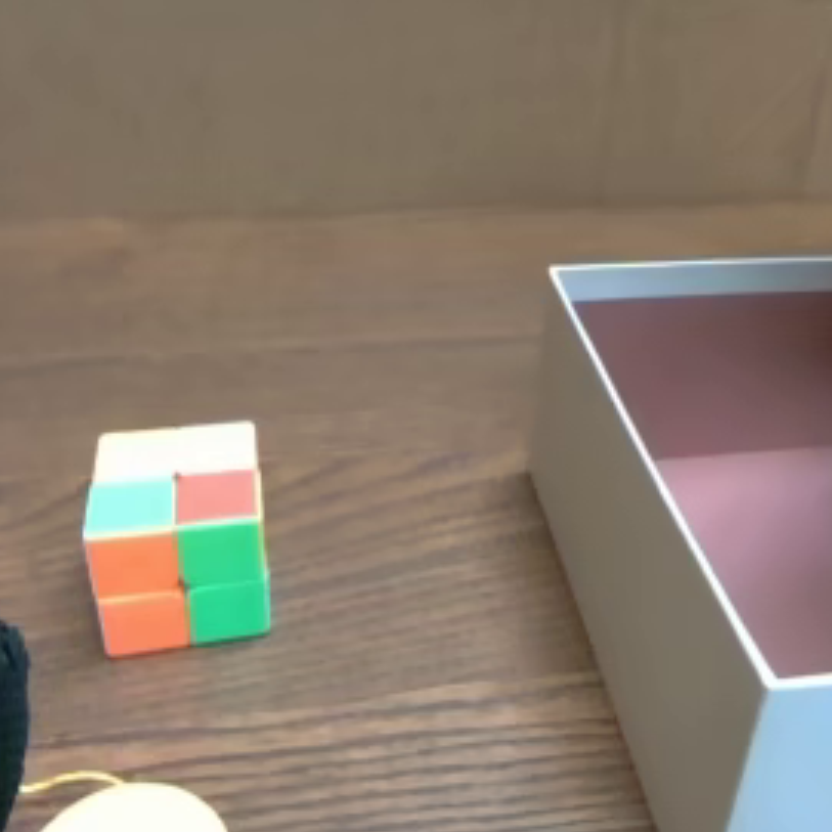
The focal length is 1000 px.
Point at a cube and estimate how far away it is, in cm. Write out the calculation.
Pixel: (170, 532)
Edges: (164, 431), (183, 642)
Size in pixels = √((183 - 164)² + (642 - 431)²) = 212 px
Actual size ≈ 6.6 cm
Distance from the camera = focal length × actual size / size in pixels = 1000 × 6.6 / 212 = 31.1 cm
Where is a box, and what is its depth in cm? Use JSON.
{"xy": [756, 379], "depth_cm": 40.3}
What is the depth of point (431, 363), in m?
0.467
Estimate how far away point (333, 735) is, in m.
0.288
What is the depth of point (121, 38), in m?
0.537
